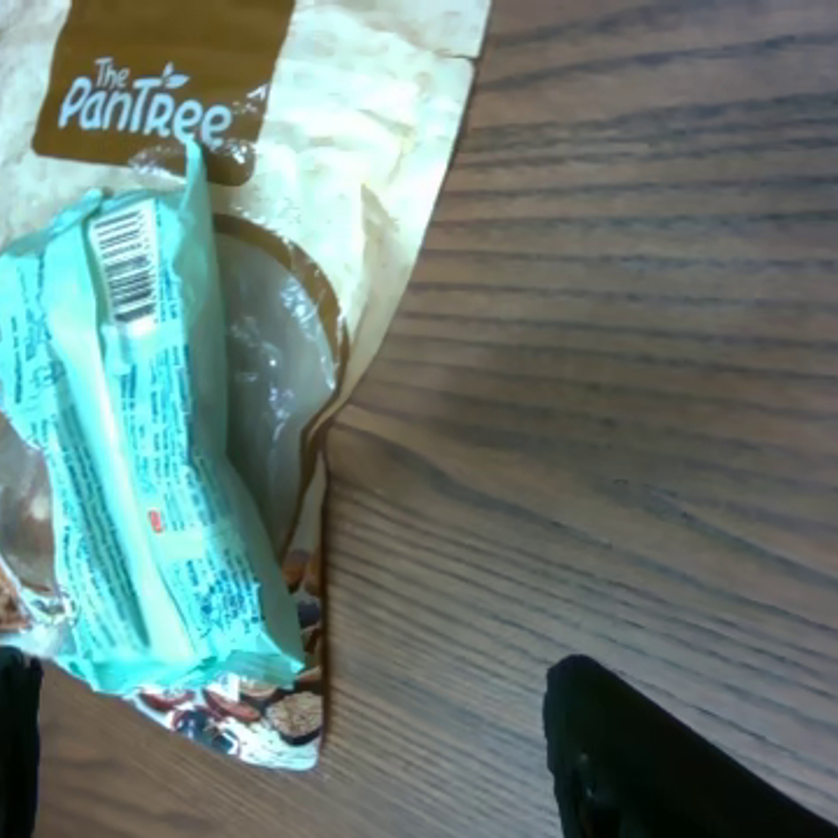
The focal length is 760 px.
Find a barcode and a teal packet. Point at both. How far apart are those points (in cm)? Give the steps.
Barcode: at (124, 231), depth ≈ 17.1 cm
Teal packet: at (82, 313), depth ≈ 17.1 cm
Offset across the image ≈ 2.1 cm
Depth offset = 17.1 - 17.1 = 0.0 cm
Straight-line distance = √(offset across the image² + depth offset²) = √(2.1² + 0.0²) = 2.1 cm
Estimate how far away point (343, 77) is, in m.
0.17
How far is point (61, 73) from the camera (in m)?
0.20
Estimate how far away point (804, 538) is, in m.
0.15
